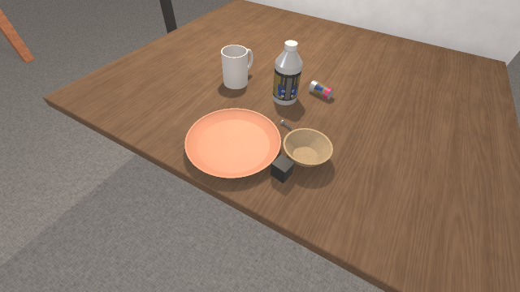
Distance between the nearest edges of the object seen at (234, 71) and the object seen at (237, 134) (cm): 11.2
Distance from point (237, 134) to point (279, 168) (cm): 15.5
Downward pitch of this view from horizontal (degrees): 48
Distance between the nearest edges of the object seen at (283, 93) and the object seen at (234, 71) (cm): 8.6
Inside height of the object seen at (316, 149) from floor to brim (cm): 3.4
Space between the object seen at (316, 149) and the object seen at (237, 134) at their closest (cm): 1.1
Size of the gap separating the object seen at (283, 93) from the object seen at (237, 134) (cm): 8.5
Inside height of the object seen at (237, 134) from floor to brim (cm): 1.7
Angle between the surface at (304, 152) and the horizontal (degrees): 0
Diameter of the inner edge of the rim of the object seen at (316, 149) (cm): 9.6
